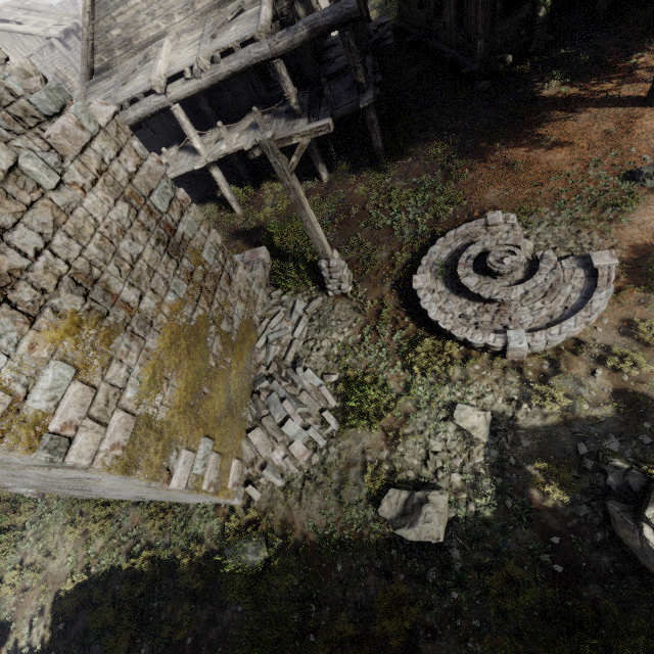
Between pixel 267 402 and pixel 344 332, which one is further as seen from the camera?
pixel 344 332

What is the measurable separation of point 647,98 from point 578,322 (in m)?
7.87

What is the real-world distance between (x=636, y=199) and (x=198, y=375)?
1113 cm

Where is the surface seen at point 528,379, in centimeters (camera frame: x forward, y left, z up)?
(691, -426, -111)

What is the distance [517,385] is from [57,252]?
867 centimetres

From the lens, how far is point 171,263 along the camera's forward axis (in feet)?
23.1

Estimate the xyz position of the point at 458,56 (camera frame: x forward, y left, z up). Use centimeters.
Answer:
(1355, -544, 1120)

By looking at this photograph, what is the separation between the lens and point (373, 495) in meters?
6.95

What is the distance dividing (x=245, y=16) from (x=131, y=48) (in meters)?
5.13

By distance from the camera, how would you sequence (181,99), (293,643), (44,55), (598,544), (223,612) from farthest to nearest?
(44,55) → (181,99) → (223,612) → (293,643) → (598,544)

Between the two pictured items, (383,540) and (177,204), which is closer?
(383,540)

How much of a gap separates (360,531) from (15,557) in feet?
36.5

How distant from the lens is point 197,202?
1741cm

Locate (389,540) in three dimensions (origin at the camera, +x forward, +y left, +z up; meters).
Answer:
(6.43, -1.23, -4.19)

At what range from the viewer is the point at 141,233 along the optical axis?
21.1 ft

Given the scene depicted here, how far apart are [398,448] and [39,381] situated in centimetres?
639

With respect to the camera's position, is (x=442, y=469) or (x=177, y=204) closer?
(x=442, y=469)

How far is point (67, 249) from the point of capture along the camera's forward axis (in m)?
5.07

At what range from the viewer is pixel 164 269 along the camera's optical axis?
6828 mm

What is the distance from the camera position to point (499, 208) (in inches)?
373

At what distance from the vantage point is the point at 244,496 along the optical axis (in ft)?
26.6

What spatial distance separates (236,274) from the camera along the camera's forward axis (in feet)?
30.5

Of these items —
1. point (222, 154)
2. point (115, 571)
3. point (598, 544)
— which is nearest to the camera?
point (598, 544)
